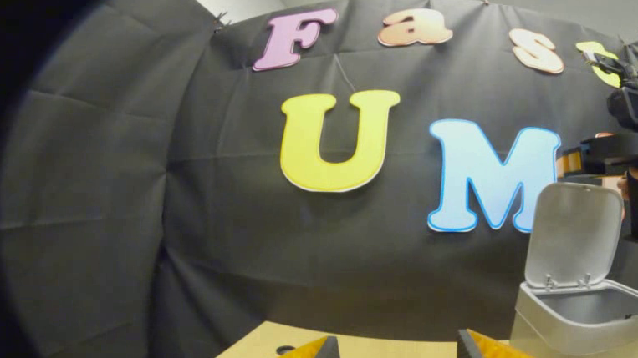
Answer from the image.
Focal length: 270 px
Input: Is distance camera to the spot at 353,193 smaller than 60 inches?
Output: yes
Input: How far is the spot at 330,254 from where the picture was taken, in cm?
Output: That's 73.0 centimeters.
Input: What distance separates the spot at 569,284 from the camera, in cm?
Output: About 30.7 centimeters from the camera.
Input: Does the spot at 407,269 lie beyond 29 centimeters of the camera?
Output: yes
